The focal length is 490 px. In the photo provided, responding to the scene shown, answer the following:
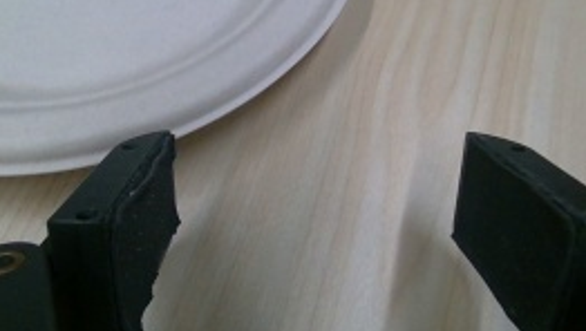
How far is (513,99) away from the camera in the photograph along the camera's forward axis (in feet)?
0.438

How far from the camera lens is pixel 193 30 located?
138 millimetres

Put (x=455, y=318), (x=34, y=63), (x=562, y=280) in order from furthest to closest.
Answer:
(x=34, y=63) > (x=455, y=318) > (x=562, y=280)

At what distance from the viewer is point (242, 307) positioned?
0.345 feet

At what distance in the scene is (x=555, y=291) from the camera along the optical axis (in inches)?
2.68

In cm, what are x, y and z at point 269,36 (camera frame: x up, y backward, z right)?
(3.4, -12.7, -0.6)

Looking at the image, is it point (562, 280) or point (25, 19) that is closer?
point (562, 280)

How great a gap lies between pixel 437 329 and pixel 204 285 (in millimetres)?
51

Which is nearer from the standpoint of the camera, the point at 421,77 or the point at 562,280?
the point at 562,280

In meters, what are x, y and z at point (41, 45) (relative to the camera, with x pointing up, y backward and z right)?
(0.034, -0.133, -0.071)

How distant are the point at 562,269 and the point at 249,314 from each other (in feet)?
0.203

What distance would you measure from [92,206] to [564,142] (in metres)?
0.117

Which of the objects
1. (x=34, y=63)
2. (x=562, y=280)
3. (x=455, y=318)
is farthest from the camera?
(x=34, y=63)

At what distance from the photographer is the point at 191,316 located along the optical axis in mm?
104

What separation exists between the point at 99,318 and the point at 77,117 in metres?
0.060

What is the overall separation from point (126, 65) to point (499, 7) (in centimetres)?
11.3

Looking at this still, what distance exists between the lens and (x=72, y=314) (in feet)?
0.224

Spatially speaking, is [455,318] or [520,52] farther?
[520,52]

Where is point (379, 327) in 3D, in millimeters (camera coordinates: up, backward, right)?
(-34, -105, 18)

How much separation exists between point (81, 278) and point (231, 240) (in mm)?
47

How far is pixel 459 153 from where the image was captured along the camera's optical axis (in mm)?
125

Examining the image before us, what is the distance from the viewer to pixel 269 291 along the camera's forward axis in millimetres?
107

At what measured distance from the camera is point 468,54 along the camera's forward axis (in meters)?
0.140
